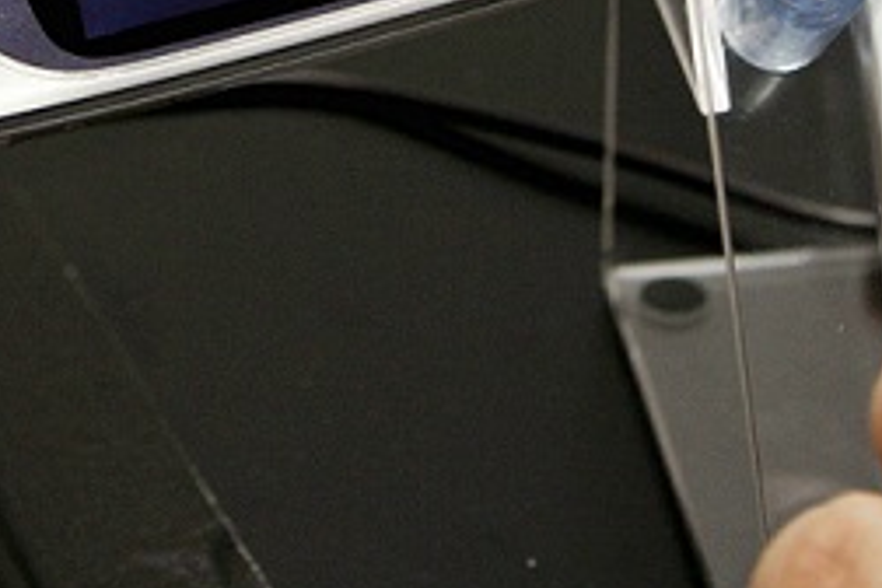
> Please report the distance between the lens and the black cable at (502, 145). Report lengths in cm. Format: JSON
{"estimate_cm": 52.0}
